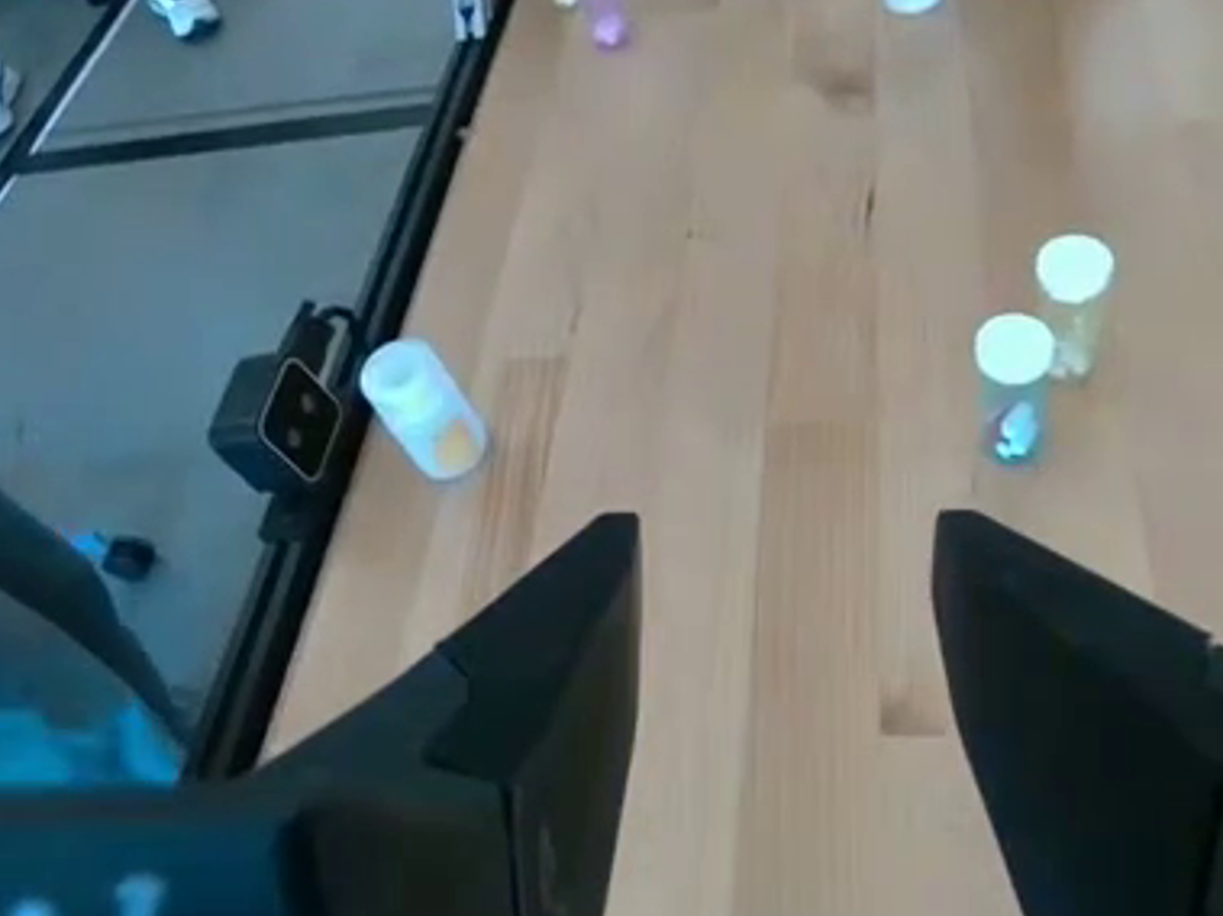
[request] Left or right: which direction should I push the white cap at (1018, 343) to close its gap with the photo's centre line?
1) right
2) left
[reply] 2)
[request] If this photo were printed on thin paper, held up to a light and viewed from the back, on which side would the white cap at (1018, 343) be: left or right?
1) left
2) right
[reply] 1)
